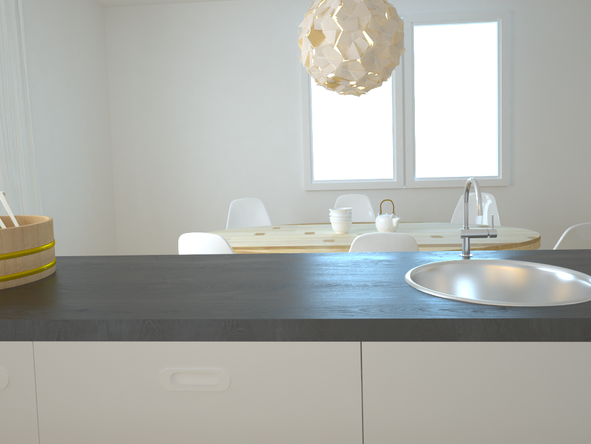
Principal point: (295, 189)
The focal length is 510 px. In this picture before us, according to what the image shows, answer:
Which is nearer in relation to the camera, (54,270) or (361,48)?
(54,270)

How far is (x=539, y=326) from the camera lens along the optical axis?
86cm

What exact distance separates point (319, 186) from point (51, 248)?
3616 millimetres

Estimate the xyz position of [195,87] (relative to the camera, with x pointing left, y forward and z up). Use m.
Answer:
(0.95, 4.90, 0.98)

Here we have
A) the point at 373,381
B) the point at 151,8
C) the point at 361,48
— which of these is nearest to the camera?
the point at 373,381

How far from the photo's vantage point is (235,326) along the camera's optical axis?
91 cm

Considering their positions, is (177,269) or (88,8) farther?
(88,8)

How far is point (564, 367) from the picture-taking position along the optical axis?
0.86 m

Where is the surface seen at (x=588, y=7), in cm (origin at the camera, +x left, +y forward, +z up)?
(-262, 457, 163)

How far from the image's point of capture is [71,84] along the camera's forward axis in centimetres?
427

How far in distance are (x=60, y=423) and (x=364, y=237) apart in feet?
4.70

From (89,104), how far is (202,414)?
13.7 ft

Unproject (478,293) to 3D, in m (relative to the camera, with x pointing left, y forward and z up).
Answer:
(-0.47, 1.30, -0.26)

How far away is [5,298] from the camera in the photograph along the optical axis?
109cm

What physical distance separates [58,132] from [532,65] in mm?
4132

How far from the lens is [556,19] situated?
4597mm

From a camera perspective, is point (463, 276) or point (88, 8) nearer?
point (463, 276)

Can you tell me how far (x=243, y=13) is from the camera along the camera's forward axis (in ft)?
15.8

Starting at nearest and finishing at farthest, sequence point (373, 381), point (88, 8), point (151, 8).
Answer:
point (373, 381)
point (88, 8)
point (151, 8)

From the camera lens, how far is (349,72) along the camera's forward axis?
288 cm

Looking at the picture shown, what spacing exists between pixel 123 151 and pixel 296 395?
14.7ft

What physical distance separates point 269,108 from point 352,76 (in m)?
2.04

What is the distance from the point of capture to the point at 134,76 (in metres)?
4.94
